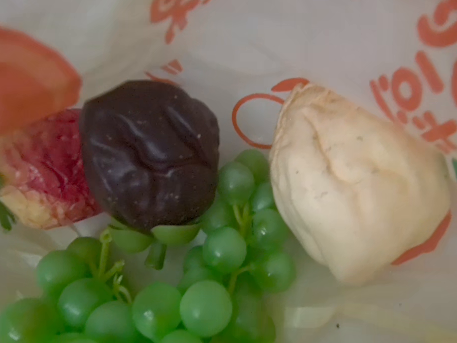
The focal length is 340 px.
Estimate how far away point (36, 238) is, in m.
0.175
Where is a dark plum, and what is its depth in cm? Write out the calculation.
Location: (150, 154)
Edge pixels: (82, 161), (218, 148)
Span in the image = √((218 - 82)² + (161 - 148)²) = 137 px
Real span ≈ 5.4 cm
Distance from the camera = focal length × real span / span in the image = 340 × 5.4 / 137 = 13.4 cm
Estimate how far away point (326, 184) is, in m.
0.120
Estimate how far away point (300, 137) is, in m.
0.126
